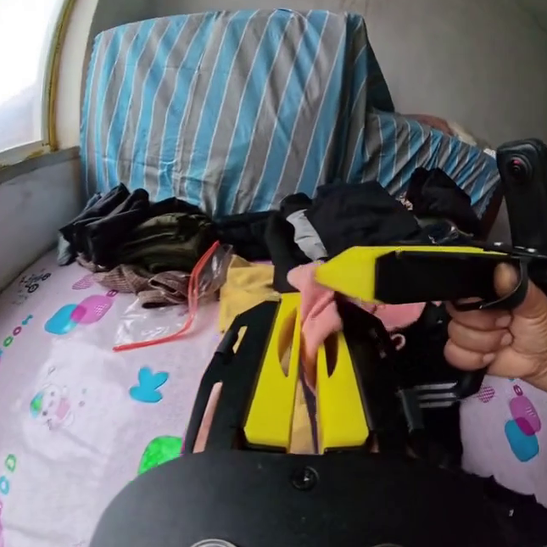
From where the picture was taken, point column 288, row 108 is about 804mm away.
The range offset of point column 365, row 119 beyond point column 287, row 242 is 133mm.
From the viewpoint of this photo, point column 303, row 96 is 783mm away.
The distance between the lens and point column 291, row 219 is 843mm.
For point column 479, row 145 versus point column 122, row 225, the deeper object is point column 479, row 145.
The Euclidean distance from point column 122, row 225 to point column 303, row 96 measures 785mm.
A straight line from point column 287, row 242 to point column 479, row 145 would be 1572mm long.
